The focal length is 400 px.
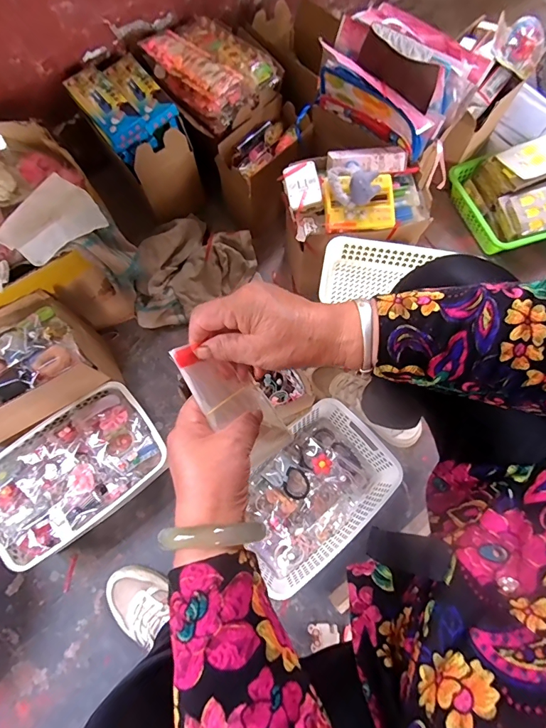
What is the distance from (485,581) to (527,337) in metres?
0.161

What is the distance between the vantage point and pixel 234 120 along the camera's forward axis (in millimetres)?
804

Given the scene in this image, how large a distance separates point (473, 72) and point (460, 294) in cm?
66.9

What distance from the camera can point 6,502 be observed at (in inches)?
25.73

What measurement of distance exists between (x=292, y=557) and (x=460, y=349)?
0.538 meters

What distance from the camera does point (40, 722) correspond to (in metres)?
0.639

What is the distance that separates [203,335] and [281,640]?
0.218 metres

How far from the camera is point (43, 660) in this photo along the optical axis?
67.0cm

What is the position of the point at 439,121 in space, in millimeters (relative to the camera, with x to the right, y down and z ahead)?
(289, -421, 691)

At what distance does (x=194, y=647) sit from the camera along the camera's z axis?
235mm

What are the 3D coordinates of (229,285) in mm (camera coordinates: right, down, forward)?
(-95, -173, 878)

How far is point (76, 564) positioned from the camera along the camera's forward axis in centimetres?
71.1

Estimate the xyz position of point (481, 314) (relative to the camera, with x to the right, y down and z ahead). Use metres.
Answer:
(0.149, -0.035, 0.284)

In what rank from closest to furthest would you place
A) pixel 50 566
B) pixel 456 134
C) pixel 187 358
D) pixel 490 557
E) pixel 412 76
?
1. pixel 490 557
2. pixel 187 358
3. pixel 412 76
4. pixel 50 566
5. pixel 456 134

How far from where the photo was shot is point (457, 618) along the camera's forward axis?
23.7 centimetres

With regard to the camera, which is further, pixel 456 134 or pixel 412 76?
pixel 456 134

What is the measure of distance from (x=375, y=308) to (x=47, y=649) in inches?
31.14

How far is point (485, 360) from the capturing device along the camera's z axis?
286 millimetres

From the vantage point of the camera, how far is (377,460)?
28.84 inches

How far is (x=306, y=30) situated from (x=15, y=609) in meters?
1.349

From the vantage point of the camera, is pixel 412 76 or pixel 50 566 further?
pixel 50 566

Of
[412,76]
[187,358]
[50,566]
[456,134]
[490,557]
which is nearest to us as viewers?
[490,557]

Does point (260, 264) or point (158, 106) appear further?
point (260, 264)
